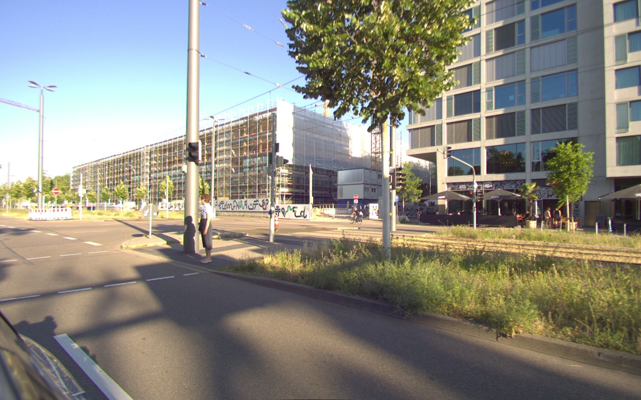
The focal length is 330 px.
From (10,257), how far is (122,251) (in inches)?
112

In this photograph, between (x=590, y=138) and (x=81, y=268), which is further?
(x=590, y=138)

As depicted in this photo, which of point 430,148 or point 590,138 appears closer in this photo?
point 590,138

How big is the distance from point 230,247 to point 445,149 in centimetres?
3440

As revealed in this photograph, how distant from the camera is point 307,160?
69688 mm

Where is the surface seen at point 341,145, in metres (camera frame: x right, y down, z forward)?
(5.98, -12.26, 78.49)

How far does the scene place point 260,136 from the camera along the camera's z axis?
69449 mm

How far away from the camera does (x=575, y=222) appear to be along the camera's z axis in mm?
27093

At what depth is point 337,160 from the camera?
77.3 m

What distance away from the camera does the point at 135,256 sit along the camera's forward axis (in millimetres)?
9522

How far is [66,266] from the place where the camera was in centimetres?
796

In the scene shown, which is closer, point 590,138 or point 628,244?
point 628,244

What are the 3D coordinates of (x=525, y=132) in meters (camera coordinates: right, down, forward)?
(21.29, -6.57, 33.79)

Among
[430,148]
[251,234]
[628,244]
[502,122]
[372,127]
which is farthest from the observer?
[430,148]

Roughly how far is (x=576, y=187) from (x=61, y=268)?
30.4 m

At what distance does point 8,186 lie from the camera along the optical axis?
64858 mm

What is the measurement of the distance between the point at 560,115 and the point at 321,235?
3011 centimetres

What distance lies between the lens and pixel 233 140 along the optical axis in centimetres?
7304

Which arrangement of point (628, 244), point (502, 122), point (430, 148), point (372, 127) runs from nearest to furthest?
point (372, 127)
point (628, 244)
point (502, 122)
point (430, 148)

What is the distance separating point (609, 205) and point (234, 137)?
67563 mm

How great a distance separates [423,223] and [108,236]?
28344 millimetres

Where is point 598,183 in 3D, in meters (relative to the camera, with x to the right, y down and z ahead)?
(25.40, -1.35, 29.92)

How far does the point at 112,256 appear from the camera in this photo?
946cm
